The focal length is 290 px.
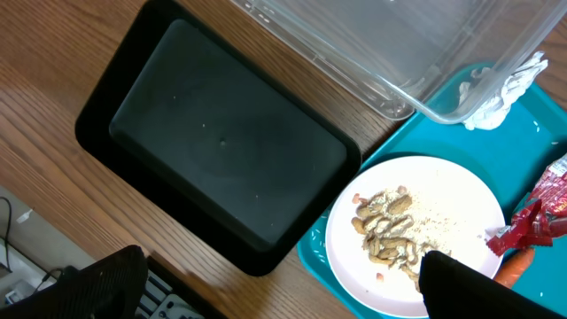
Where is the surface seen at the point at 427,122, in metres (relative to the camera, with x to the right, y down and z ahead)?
(0.153, -0.040, 0.307)

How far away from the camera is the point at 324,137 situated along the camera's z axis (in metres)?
0.321

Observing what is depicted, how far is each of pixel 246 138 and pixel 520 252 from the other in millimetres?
325

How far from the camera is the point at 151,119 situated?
33.8 centimetres

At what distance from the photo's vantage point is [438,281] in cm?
8.6

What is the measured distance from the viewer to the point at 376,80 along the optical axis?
305mm

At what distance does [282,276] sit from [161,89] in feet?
0.876

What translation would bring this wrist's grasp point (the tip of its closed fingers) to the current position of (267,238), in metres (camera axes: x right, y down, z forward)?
(-0.020, 0.061, 0.253)

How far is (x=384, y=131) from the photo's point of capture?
31.6cm

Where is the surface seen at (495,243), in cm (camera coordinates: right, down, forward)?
(22.1, 8.7, 29.8)

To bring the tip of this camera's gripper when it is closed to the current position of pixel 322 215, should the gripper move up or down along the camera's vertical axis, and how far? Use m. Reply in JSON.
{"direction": "down", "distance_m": 0.030}

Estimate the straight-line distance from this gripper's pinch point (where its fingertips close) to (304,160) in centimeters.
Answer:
23.6

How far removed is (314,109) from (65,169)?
1.056ft

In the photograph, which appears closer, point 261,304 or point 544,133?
point 544,133

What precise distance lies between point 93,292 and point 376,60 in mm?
307

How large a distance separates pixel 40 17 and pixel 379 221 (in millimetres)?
455

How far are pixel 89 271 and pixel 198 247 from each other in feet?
1.013

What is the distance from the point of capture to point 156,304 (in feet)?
1.159

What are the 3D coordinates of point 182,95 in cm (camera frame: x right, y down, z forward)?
(-11.7, -7.5, 33.0)

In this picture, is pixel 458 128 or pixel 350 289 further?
pixel 350 289

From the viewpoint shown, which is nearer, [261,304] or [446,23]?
[446,23]

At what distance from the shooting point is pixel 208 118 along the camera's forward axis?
332 mm

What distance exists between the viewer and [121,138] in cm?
34.6

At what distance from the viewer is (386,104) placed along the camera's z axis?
0.309 m

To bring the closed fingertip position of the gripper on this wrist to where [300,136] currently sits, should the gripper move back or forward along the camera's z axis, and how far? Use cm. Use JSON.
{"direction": "forward", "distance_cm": 22.9}
